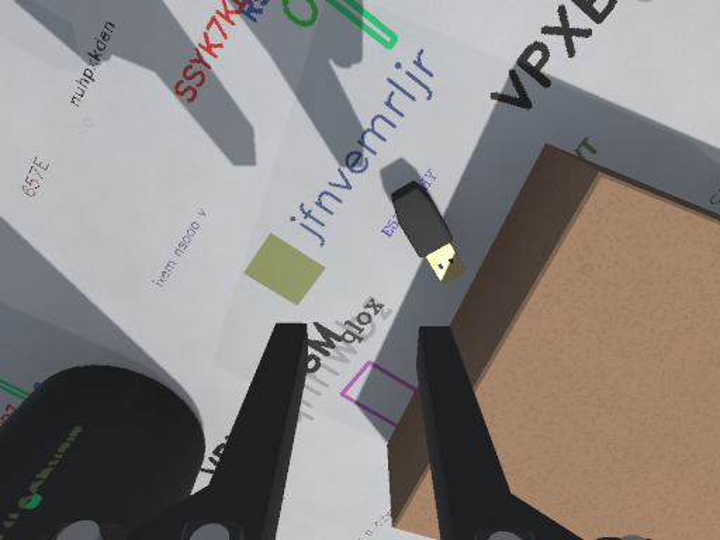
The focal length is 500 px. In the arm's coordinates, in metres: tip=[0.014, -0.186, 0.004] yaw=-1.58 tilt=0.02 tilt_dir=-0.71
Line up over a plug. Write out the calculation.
Plug: at (426, 229)
Where the gripper would land: (362, 250)
Offset right in the image ≈ 0.019 m
Offset up in the image ≈ 0.012 m
Image right, in the arm's axes = (cos(yaw), sin(yaw)) = (cos(-1.58), sin(-1.58)) = (-0.009, -1.000)
Image up, in the arm's axes = (-sin(yaw), cos(yaw)) = (1.000, -0.009)
Move = offset right * image right + offset up * image up = 0.019 * (-0.009, -1.000) + 0.012 * (1.000, -0.009) = (0.012, -0.019) m
Target = tip + move = (0.014, -0.186) + (0.012, -0.019) = (0.026, -0.205) m
Length of the move = sqrt(0.012^2 + (-0.019)^2) = 0.022 m
Already lined up (within 0.02 m)? 0.022 >= 0.02, so no
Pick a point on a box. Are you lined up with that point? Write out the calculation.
Box: at (589, 360)
Where the gripper would land: (362, 250)
Offset right in the image ≈ 0.060 m
Offset up in the image ≈ -0.015 m
Image right, in the arm's axes = (cos(yaw), sin(yaw)) = (cos(-1.58), sin(-1.58)) = (-0.009, -1.000)
Image up, in the arm's axes = (-sin(yaw), cos(yaw)) = (1.000, -0.009)
Move = offset right * image right + offset up * image up = 0.060 * (-0.009, -1.000) + (-0.015) * (1.000, -0.009) = (-0.016, -0.060) m
Target = tip + move = (0.014, -0.186) + (-0.016, -0.060) = (-0.002, -0.246) m
Length of the move = sqrt((-0.016)^2 + (-0.060)^2) = 0.062 m
Lined up (within 0.02 m)? 0.062 >= 0.02, so no
